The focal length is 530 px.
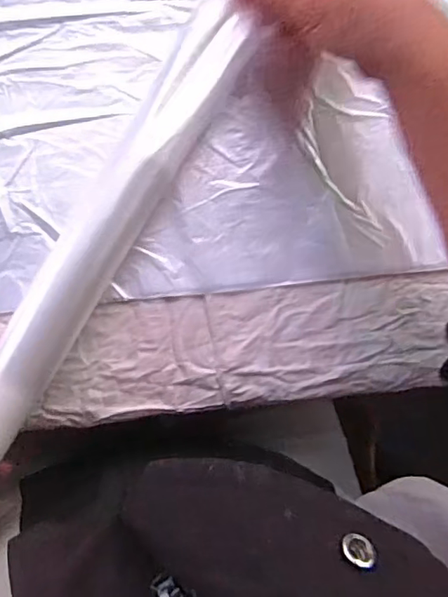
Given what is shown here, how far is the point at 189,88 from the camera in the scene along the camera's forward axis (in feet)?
1.090

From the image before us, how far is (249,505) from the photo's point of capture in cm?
17.5

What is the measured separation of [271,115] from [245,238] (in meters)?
0.084

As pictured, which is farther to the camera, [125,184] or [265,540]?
[125,184]

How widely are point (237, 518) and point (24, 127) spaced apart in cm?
27.9

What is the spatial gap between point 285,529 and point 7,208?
26.0 centimetres

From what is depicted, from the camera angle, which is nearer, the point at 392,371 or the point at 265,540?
the point at 265,540

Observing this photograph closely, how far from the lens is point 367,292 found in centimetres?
38.9

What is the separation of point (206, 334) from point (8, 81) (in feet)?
0.679

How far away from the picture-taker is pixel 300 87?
1.247ft

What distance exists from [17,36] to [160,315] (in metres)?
0.199

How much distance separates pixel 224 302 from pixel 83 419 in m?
0.125

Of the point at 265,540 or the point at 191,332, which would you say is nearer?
the point at 265,540

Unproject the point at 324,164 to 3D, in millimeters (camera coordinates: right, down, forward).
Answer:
(65, -89, 384)

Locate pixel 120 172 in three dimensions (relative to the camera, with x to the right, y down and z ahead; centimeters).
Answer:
(-6.5, -7.6, 32.8)

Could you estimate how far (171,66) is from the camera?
13.12 inches

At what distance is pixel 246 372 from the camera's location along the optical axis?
369 millimetres

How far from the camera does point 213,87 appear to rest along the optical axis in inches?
13.44

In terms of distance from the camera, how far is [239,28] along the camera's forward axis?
341 mm

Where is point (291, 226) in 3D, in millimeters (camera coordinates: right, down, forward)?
(42, -47, 377)

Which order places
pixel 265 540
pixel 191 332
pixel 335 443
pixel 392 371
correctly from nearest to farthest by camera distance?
pixel 265 540, pixel 191 332, pixel 392 371, pixel 335 443

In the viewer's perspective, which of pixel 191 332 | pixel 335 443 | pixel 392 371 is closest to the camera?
pixel 191 332

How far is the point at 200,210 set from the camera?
36.3 centimetres
